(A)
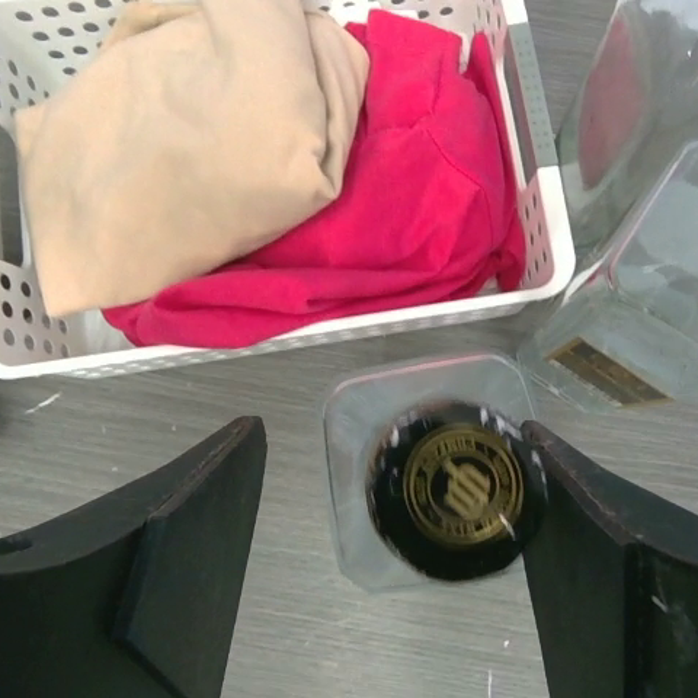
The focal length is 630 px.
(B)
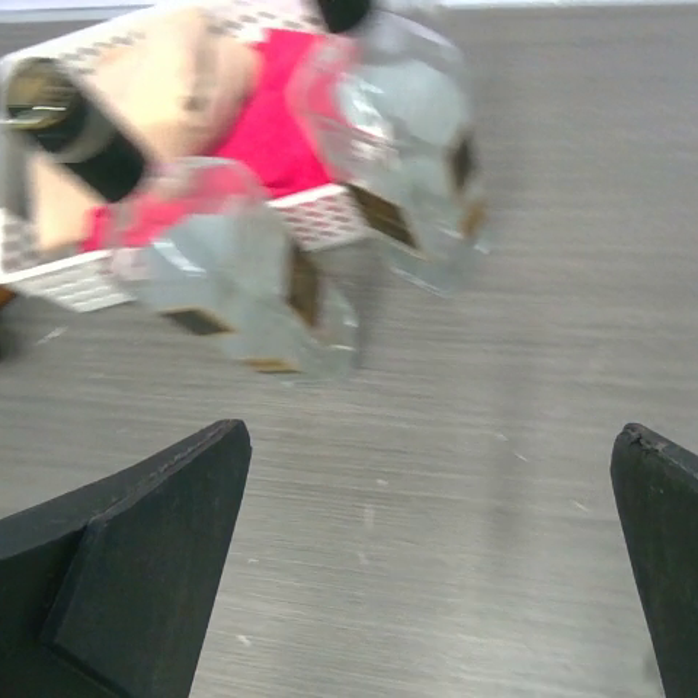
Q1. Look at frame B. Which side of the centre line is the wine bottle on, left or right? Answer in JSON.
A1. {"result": "left"}

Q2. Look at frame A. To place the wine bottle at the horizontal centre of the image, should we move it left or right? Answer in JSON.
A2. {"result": "left"}

